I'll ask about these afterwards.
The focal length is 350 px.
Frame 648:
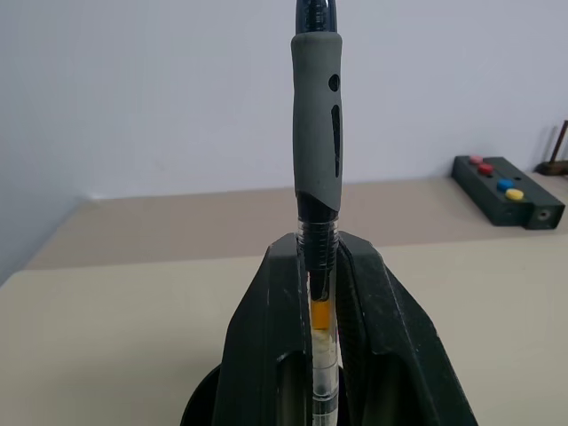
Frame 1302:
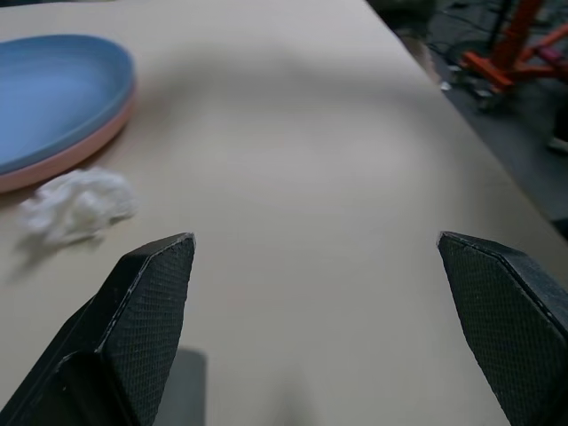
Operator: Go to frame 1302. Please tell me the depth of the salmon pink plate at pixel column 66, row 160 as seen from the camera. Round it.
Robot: 23 cm
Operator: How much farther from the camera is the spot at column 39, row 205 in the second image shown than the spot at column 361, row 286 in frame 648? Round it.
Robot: 12 cm
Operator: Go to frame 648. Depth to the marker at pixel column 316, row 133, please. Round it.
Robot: 7 cm
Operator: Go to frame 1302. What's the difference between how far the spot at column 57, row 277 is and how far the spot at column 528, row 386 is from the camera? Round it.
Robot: 13 cm
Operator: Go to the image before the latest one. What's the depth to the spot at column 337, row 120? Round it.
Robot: 7 cm
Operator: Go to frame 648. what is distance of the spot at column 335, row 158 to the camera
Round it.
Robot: 8 cm
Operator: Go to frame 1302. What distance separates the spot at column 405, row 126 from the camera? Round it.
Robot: 27 cm
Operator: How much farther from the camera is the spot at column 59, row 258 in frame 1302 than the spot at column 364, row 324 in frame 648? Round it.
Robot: 14 cm
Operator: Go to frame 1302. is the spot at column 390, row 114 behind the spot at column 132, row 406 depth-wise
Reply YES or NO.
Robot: YES
